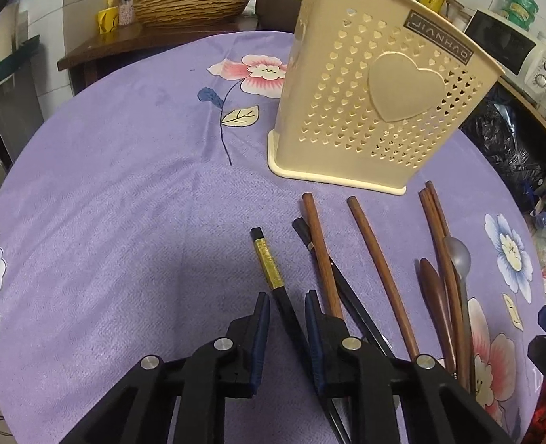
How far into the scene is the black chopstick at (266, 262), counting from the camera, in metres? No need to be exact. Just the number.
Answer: 0.14
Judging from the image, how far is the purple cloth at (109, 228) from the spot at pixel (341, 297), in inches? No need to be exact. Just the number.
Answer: 6
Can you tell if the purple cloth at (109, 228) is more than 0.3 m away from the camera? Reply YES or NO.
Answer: NO
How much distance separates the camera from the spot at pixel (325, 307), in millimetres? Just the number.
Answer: 133
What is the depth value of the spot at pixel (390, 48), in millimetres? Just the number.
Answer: 96
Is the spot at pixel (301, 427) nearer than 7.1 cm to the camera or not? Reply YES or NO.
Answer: NO
